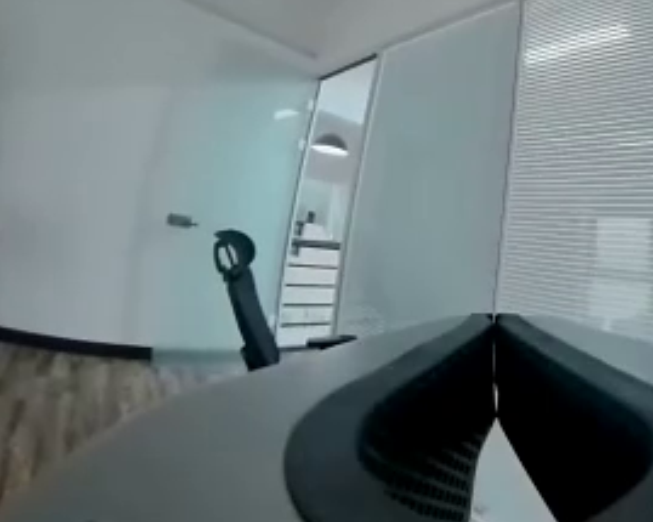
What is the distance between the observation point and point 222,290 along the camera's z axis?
3.03 metres

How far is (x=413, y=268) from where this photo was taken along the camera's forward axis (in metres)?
1.79

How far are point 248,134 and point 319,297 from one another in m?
1.59

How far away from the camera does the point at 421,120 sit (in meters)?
1.79

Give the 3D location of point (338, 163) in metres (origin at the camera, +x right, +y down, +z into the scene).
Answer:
(0.084, -0.878, 3.411)

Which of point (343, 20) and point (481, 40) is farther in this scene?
point (343, 20)

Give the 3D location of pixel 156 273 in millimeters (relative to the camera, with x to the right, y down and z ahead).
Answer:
(-1200, 125, 2802)

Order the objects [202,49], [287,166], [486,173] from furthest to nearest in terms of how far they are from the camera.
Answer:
[287,166] > [202,49] > [486,173]

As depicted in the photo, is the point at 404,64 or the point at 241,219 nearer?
the point at 404,64

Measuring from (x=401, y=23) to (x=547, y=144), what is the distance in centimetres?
140.8

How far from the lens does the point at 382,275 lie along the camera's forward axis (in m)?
2.01

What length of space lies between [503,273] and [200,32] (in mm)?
2691

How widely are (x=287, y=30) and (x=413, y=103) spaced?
169.0cm

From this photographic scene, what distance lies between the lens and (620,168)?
893 mm

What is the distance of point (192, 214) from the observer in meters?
2.83

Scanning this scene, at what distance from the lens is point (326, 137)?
3.22 metres

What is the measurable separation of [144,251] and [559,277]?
260.8 centimetres

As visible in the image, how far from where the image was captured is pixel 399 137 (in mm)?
1944

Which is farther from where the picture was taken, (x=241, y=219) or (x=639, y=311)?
(x=241, y=219)

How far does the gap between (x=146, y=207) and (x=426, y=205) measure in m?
1.97

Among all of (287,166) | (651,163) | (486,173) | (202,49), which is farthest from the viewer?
(287,166)

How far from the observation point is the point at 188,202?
279.8 cm

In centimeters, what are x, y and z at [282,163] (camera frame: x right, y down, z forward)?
(-37.4, -75.9, 304.1)
